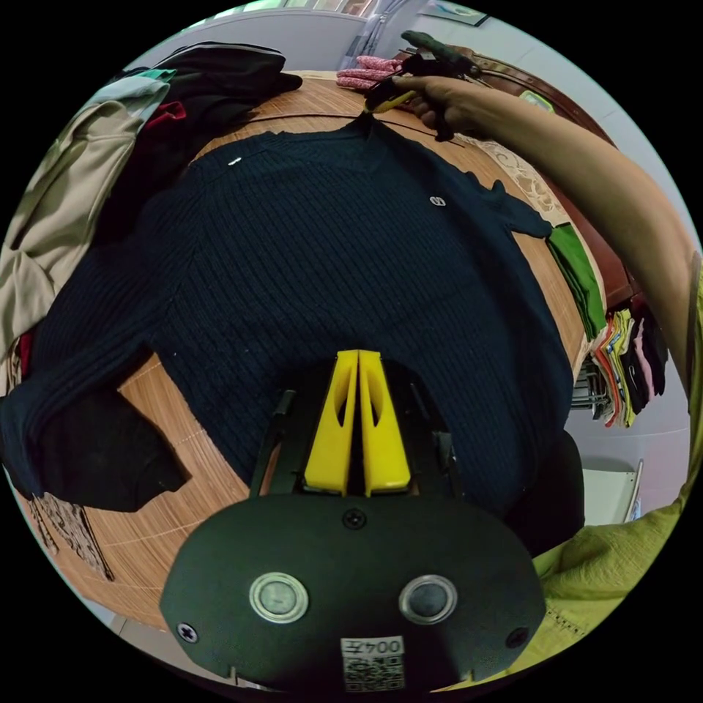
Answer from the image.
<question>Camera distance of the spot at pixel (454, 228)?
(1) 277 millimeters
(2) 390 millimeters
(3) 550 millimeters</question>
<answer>1</answer>
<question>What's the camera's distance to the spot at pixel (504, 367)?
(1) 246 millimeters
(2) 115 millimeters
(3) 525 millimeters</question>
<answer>1</answer>
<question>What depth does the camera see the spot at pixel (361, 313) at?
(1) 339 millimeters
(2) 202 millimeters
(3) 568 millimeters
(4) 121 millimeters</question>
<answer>2</answer>
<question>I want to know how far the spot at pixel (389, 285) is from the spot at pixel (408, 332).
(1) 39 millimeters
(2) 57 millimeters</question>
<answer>2</answer>
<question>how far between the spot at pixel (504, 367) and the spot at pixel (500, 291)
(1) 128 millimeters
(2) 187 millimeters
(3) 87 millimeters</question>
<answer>1</answer>
